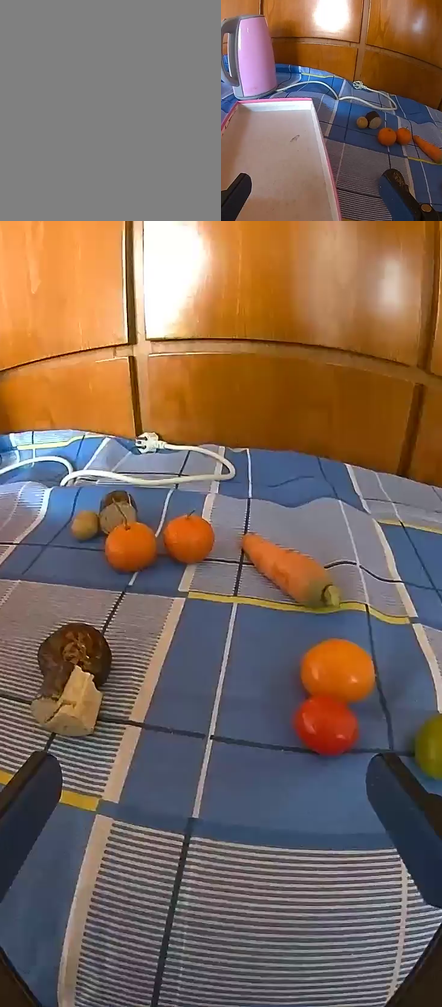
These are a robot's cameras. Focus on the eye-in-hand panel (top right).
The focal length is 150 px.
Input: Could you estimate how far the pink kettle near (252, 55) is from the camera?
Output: 33.7 centimeters
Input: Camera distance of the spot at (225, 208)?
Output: 5.5 centimeters
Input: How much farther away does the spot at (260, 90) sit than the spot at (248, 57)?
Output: 5.6 centimeters
